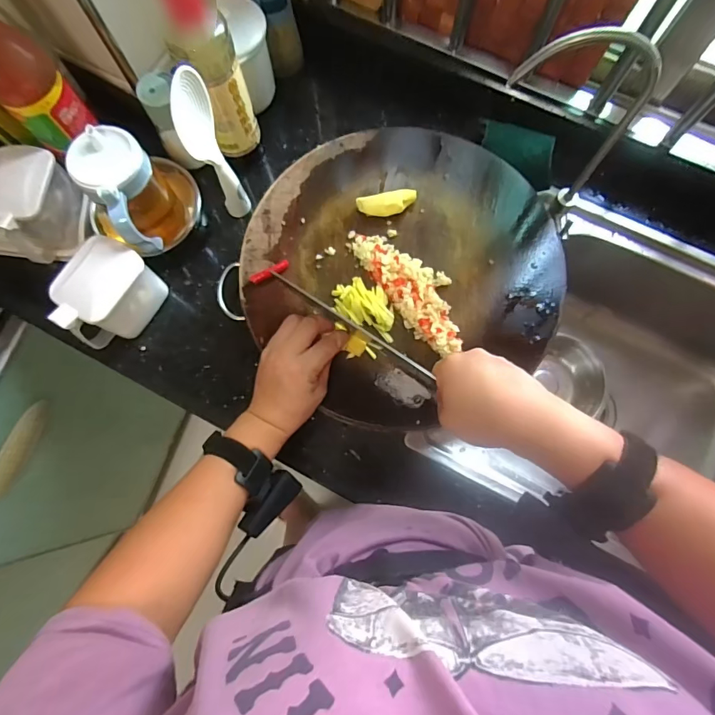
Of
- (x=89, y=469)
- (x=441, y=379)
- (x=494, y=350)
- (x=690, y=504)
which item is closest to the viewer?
(x=690, y=504)

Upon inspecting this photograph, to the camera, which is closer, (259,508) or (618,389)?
(259,508)

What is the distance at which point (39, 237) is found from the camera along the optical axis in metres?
0.540

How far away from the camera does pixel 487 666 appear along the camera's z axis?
18.2 centimetres

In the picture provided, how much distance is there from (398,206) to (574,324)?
441mm

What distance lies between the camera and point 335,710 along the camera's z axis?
0.551 ft

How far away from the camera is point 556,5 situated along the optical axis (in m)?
0.466

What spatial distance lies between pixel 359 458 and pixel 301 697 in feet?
1.130

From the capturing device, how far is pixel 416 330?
1.606ft

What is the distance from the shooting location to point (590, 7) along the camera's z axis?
0.488 m

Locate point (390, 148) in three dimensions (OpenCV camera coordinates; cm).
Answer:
(4.2, -26.3, 54.6)

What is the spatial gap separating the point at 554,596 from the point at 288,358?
0.282 metres

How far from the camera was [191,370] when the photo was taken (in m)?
0.544

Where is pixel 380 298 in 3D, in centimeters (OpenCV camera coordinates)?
(2.6, -6.7, 49.0)

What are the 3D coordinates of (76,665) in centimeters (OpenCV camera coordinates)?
(-16.8, 18.4, 25.9)

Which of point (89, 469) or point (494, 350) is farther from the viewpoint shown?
point (89, 469)

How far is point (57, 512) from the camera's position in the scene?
2.967 ft

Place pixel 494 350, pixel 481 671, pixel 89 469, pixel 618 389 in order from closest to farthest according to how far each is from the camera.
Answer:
pixel 481 671 → pixel 494 350 → pixel 618 389 → pixel 89 469

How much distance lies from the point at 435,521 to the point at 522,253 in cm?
32.5

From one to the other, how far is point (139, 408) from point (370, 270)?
812 mm

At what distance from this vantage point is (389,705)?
173 mm

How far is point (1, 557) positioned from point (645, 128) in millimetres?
1230

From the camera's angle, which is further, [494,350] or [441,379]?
[494,350]
